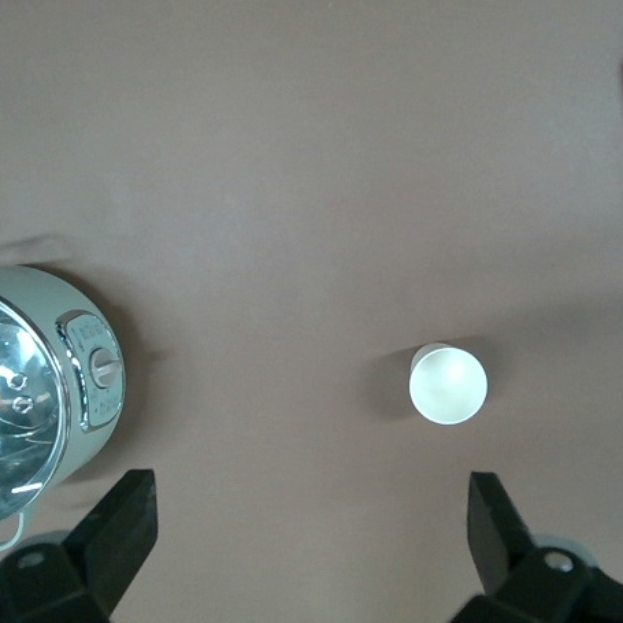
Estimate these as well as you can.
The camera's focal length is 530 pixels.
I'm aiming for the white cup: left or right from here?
Right
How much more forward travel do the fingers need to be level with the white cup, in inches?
14.1 inches
